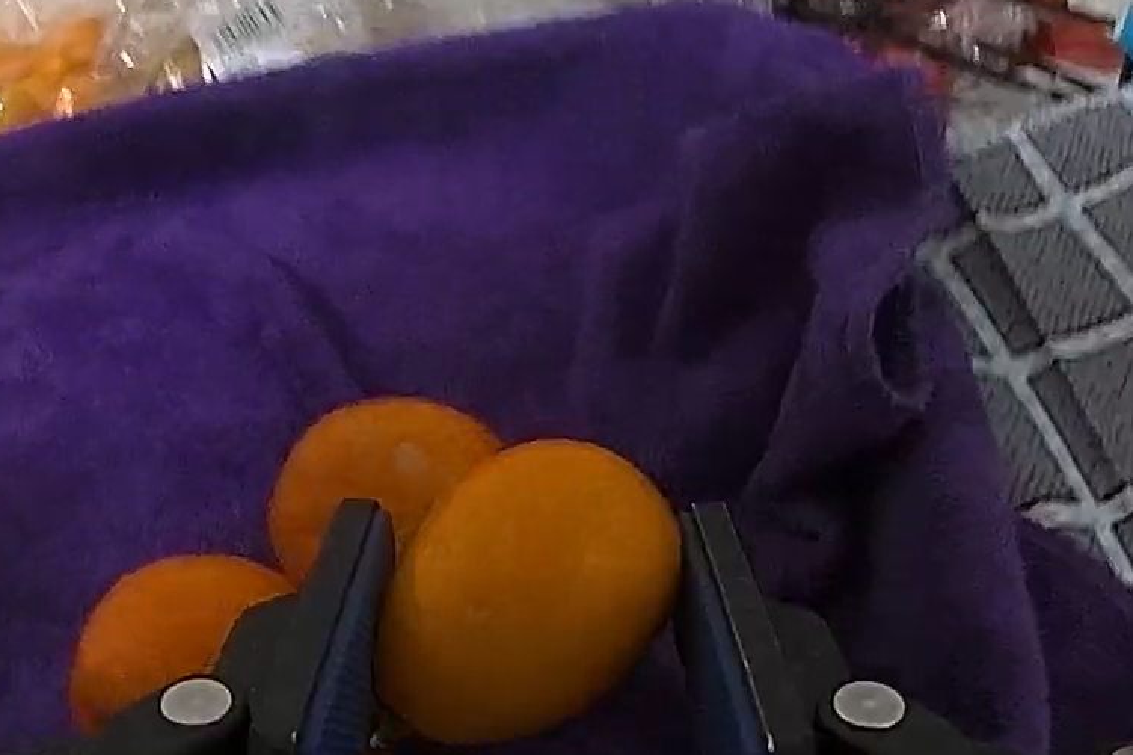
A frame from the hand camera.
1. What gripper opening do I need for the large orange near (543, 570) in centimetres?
2.9 cm.
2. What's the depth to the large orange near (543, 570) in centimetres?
9.9 cm.
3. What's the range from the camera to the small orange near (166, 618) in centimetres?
11.5 cm.
